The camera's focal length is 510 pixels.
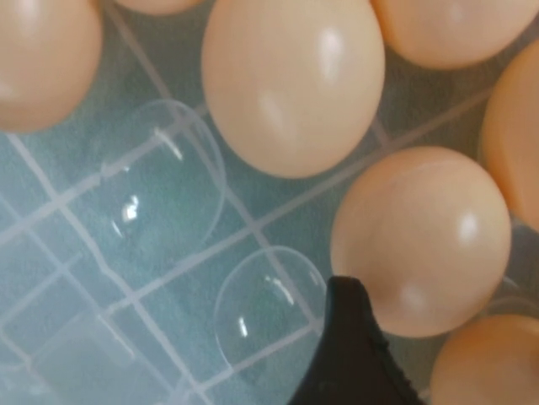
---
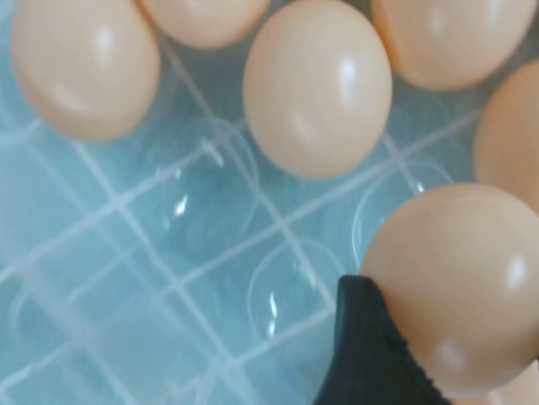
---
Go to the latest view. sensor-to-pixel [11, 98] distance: 19.2 cm
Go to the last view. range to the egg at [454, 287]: 10.4 cm
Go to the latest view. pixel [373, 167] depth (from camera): 18.2 cm
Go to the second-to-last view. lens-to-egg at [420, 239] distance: 11.7 cm
